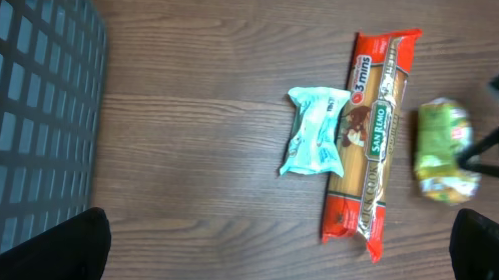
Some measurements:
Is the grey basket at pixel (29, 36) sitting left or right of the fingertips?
left
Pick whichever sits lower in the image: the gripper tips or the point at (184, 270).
the point at (184, 270)
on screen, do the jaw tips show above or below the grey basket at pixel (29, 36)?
below
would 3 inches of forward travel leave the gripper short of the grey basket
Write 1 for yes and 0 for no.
1
